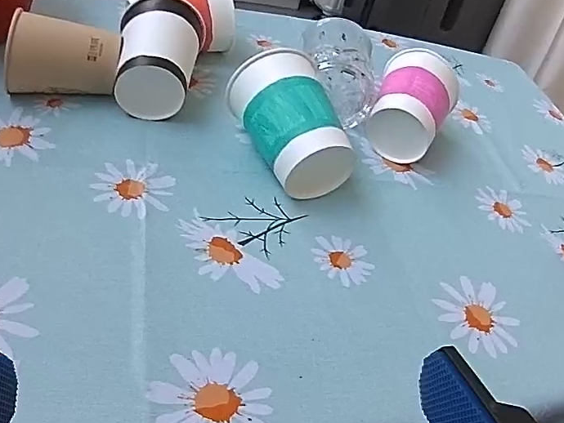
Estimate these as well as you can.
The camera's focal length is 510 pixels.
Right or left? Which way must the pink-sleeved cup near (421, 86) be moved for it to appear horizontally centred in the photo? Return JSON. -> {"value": "left"}
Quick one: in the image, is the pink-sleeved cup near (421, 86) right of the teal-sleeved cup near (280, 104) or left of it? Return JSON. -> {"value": "right"}
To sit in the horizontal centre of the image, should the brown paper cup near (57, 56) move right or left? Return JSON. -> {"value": "right"}
